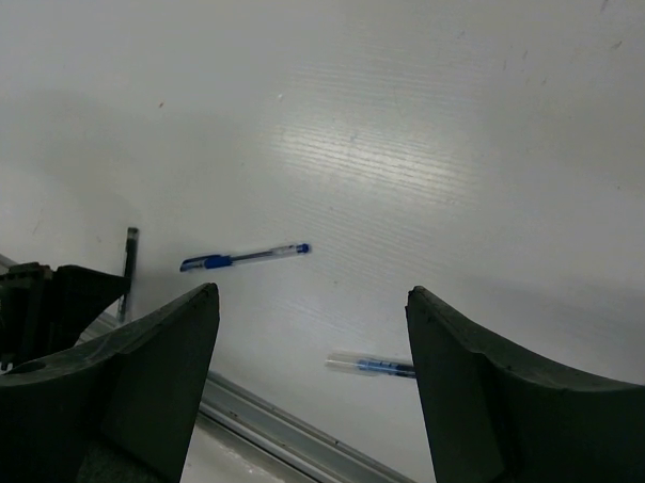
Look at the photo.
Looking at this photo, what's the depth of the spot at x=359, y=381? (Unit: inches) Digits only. 13.9
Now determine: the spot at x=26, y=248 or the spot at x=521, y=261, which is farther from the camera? spot at x=26, y=248
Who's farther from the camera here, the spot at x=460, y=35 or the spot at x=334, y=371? spot at x=334, y=371
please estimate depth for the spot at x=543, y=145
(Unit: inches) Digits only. 10.8
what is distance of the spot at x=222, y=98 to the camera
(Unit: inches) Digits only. 15.5
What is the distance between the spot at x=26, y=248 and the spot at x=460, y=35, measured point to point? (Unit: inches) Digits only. 23.4
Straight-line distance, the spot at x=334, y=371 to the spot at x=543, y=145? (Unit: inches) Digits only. 9.4
